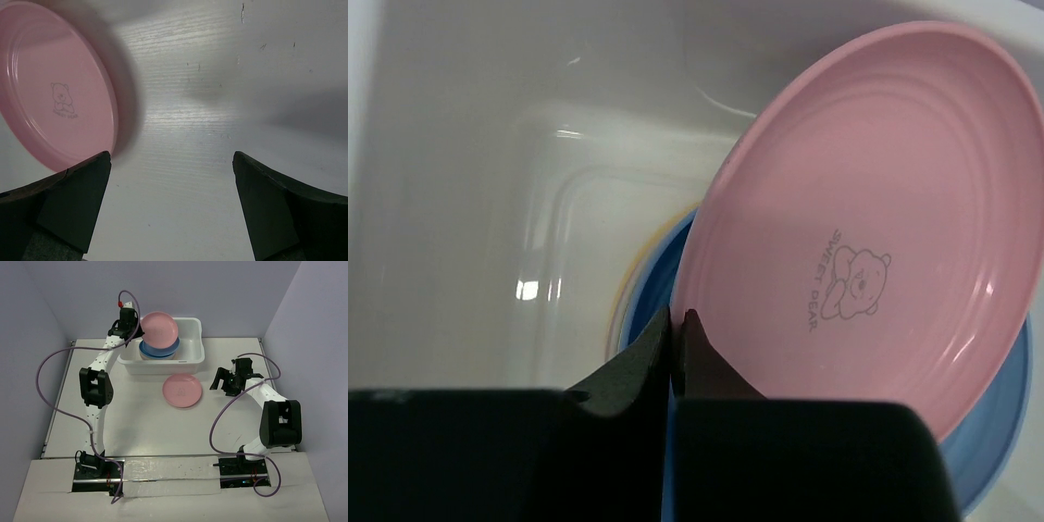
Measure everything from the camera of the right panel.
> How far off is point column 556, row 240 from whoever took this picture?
Approx. 25.0 cm
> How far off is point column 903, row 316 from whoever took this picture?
Approx. 19.6 cm
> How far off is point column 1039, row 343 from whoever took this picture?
Approx. 30.8 cm
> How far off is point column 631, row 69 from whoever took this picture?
Approx. 21.0 cm
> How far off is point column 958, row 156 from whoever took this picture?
Approx. 17.9 cm
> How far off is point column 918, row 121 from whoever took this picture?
Approx. 16.5 cm
